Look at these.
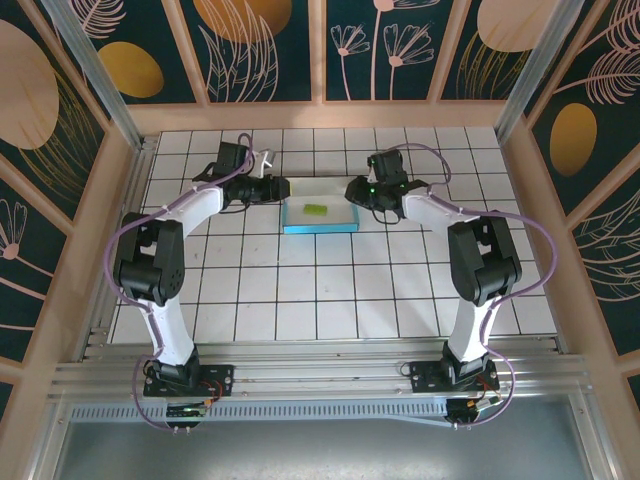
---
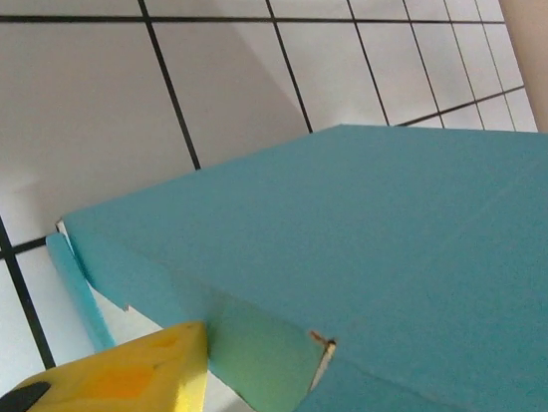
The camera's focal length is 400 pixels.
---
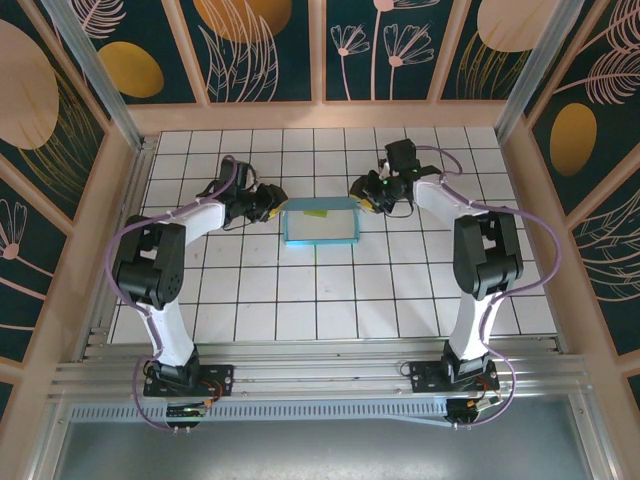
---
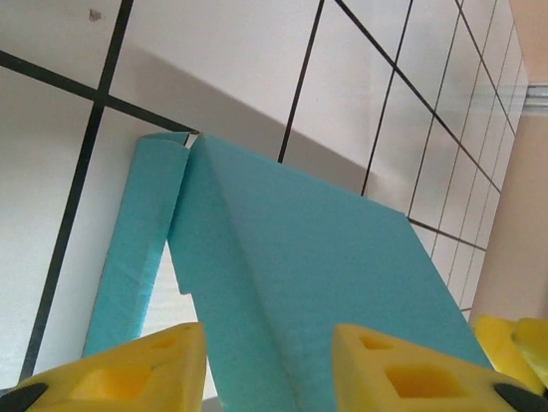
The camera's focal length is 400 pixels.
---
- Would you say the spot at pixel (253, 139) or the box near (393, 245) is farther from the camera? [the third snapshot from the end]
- the spot at pixel (253, 139)
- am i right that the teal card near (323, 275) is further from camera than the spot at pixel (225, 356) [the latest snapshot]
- yes
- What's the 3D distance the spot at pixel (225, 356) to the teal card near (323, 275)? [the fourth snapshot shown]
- 47 mm
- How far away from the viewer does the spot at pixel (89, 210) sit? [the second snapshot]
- 162 mm
